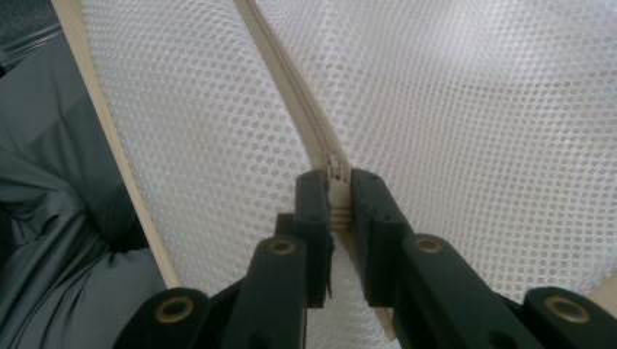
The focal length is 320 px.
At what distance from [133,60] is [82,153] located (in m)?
0.197

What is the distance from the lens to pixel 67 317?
207 mm

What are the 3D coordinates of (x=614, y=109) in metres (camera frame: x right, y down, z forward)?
(0.160, -0.034, 0.163)

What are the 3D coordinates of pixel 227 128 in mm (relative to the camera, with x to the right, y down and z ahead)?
(-28, -16, 110)

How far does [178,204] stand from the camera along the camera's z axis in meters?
0.117

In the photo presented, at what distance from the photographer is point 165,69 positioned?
12.6cm

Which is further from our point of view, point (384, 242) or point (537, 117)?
point (537, 117)

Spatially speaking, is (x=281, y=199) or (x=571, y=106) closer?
(x=281, y=199)

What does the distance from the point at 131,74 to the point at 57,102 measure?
20.3 cm

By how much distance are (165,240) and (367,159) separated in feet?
0.289

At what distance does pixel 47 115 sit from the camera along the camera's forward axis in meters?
0.271

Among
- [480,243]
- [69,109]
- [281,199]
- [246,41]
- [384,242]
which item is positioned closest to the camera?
[384,242]

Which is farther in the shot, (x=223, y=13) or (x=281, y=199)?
(x=223, y=13)

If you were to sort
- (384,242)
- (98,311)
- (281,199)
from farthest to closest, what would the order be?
(98,311)
(281,199)
(384,242)

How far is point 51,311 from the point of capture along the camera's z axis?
212 millimetres

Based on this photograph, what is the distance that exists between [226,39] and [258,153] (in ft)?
0.170

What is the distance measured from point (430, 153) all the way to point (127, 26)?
154mm

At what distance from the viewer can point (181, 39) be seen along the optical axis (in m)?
0.128

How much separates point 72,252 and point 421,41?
29.6 cm

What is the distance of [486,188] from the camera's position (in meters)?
0.163

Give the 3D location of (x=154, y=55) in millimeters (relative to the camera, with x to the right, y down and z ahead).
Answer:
(-63, -49, 129)

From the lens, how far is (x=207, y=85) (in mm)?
117

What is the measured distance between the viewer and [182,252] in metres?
0.116
